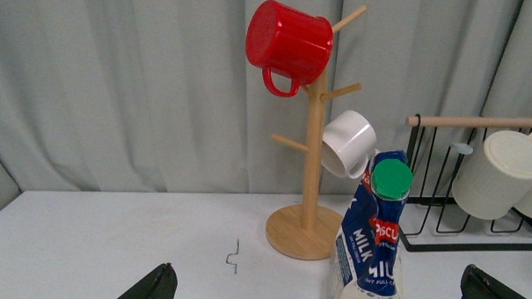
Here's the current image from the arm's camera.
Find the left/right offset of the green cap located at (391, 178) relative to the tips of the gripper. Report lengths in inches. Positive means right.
3
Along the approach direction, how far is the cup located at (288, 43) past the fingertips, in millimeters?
298
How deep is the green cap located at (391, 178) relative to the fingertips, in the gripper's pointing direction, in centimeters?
16
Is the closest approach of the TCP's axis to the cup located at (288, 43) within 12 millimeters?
no
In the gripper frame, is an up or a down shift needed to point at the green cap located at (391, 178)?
down
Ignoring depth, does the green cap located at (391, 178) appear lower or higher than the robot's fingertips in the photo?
higher
